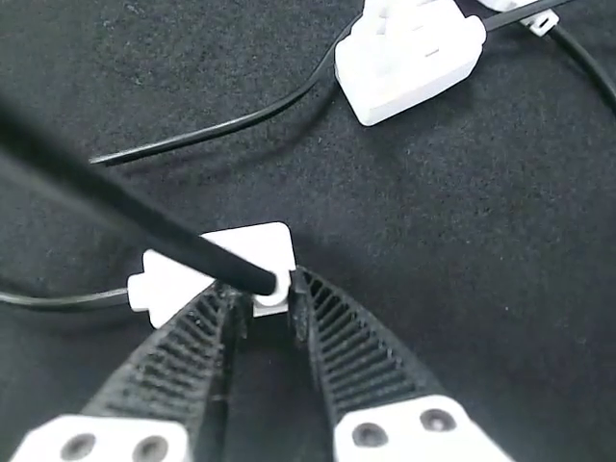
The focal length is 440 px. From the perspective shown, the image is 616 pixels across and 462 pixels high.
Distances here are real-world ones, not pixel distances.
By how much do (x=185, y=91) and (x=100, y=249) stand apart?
7.1cm

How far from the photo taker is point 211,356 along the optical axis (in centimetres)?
9.3

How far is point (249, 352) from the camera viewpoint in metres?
0.15

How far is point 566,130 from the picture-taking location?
168 millimetres

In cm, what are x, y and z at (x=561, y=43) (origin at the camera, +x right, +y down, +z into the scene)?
(10.4, -7.3, 17.5)

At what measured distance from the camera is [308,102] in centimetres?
17.5

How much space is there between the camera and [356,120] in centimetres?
17.2

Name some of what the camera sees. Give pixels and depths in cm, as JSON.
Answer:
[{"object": "socket", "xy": [409, 49], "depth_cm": 14.8}, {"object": "white plug", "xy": [163, 284], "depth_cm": 13.4}]

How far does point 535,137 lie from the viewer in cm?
16.8

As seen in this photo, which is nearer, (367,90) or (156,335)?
(156,335)

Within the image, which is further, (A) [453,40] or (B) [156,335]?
(A) [453,40]

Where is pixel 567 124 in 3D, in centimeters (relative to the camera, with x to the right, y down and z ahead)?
(10.2, -3.9, 16.8)

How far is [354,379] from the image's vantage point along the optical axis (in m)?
0.09

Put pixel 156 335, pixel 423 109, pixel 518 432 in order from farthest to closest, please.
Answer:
pixel 423 109 → pixel 518 432 → pixel 156 335

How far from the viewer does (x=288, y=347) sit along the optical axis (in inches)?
5.99

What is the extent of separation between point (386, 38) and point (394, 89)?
0.02 metres

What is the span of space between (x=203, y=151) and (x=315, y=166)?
0.145ft

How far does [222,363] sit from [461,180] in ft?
0.38
